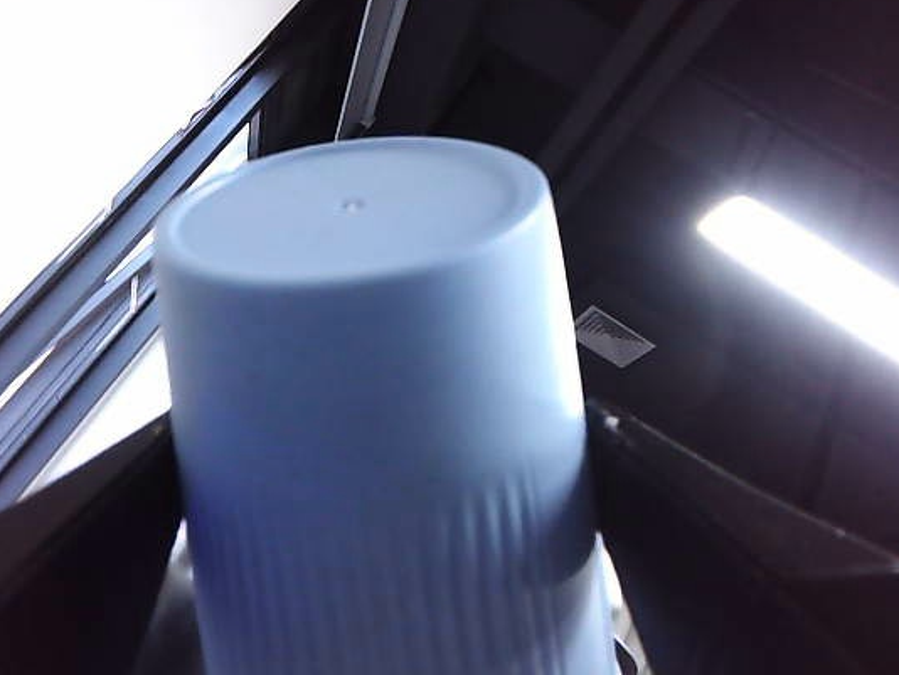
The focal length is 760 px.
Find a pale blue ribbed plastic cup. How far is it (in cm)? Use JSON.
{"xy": [374, 406], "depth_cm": 9.1}
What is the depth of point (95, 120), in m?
1.191
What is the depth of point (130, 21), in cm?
116.7
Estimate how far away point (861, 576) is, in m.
0.070
